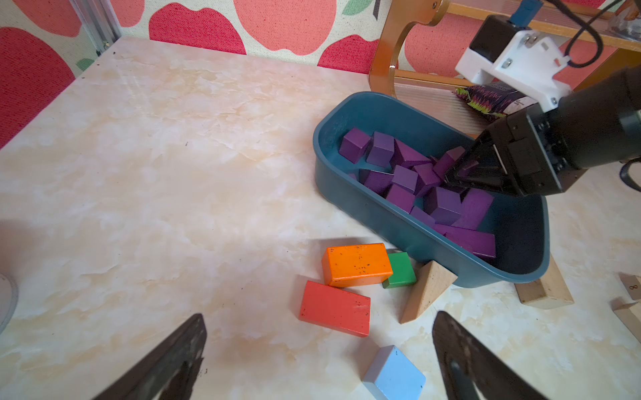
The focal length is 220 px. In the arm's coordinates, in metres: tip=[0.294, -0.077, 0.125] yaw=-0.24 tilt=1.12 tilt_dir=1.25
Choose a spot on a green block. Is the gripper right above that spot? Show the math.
Green block: pixel (404, 278)
Going straight down, the gripper lands at: (294, 347)
Error right in the image: about 0.101 m
Error up in the image: about 0.053 m
Image right, in the arm's axes = (cos(yaw), sin(yaw)) = (cos(-0.24), sin(-0.24)) = (0.971, -0.238)
Image up, in the arm's axes = (-sin(yaw), cos(yaw)) = (0.238, 0.971)
Move = error right * image right + error up * image up = 0.101 * (0.971, -0.238) + 0.053 * (0.238, 0.971) = (0.111, 0.027) m
New position = tip + move = (0.294, -0.077) + (0.111, 0.027) = (0.405, -0.050) m
Length of the move = sqrt(0.111^2 + 0.027^2) = 0.114 m
Lined up (within 0.02 m)? 0.114 >= 0.02, so no
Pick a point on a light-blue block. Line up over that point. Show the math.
Light-blue block: pixel (395, 381)
Going straight down, the gripper lands at: (294, 347)
Error right in the image: about 0.071 m
Error up in the image: about -0.021 m
Image right, in the arm's axes = (cos(yaw), sin(yaw)) = (cos(-0.24), sin(-0.24)) = (0.971, -0.238)
Image up, in the arm's axes = (-sin(yaw), cos(yaw)) = (0.238, 0.971)
Move = error right * image right + error up * image up = 0.071 * (0.971, -0.238) + (-0.021) * (0.238, 0.971) = (0.064, -0.037) m
New position = tip + move = (0.294, -0.077) + (0.064, -0.037) = (0.358, -0.114) m
Length of the move = sqrt(0.064^2 + (-0.037)^2) = 0.074 m
Already lined up (within 0.02 m)? 0.074 >= 0.02, so no
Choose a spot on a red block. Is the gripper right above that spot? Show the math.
Red block: pixel (335, 309)
Going straight down, the gripper lands at: (294, 347)
Error right in the image: about 0.032 m
Error up in the image: about 0.025 m
Image right, in the arm's axes = (cos(yaw), sin(yaw)) = (cos(-0.24), sin(-0.24)) = (0.971, -0.238)
Image up, in the arm's axes = (-sin(yaw), cos(yaw)) = (0.238, 0.971)
Move = error right * image right + error up * image up = 0.032 * (0.971, -0.238) + 0.025 * (0.238, 0.971) = (0.037, 0.017) m
New position = tip + move = (0.294, -0.077) + (0.037, 0.017) = (0.331, -0.060) m
Length of the move = sqrt(0.037^2 + 0.017^2) = 0.041 m
Lined up (within 0.02 m)? 0.041 >= 0.02, so no
